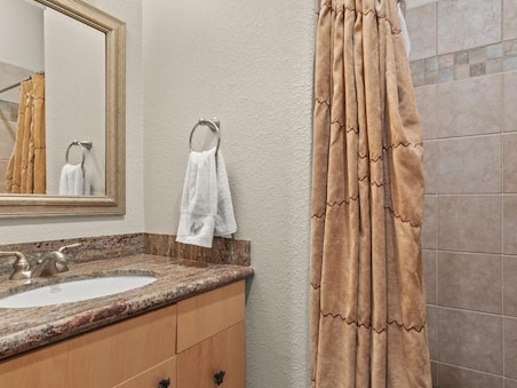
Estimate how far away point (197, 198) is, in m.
1.251
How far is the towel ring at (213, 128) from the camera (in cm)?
133.2
